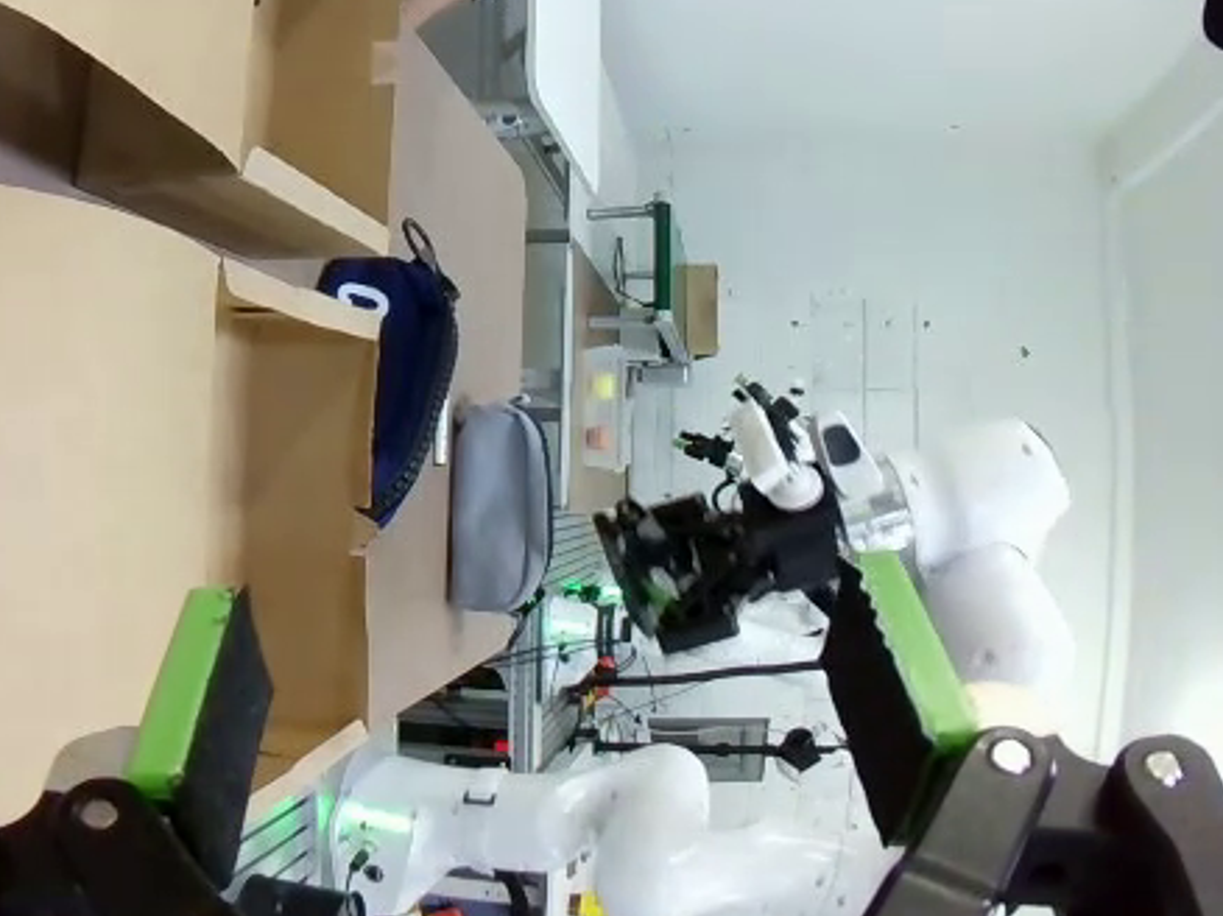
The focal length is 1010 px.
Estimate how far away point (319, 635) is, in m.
0.56
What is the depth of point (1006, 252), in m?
3.35
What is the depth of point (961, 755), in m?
0.09
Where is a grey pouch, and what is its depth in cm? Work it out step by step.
Position in the image: (501, 529)
Endpoints: (501, 403), (501, 610)
Apparent size = 610 - 403 = 207 px
Real size ≈ 20.9 cm
Distance = focal length · real size / apparent size = 1010 · 20.9 / 207 = 102.0 cm
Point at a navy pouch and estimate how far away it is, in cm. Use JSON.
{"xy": [414, 294], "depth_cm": 73.9}
